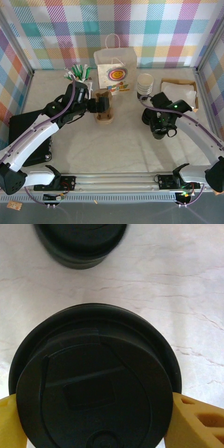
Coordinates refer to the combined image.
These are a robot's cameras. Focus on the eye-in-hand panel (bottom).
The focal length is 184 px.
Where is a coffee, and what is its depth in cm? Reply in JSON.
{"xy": [94, 378], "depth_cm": 7.6}
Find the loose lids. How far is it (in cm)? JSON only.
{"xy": [80, 243], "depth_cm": 14.8}
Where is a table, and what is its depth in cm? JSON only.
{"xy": [206, 285], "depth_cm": 23.4}
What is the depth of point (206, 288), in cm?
23.4
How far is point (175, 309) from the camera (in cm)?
23.7
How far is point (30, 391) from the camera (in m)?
0.077
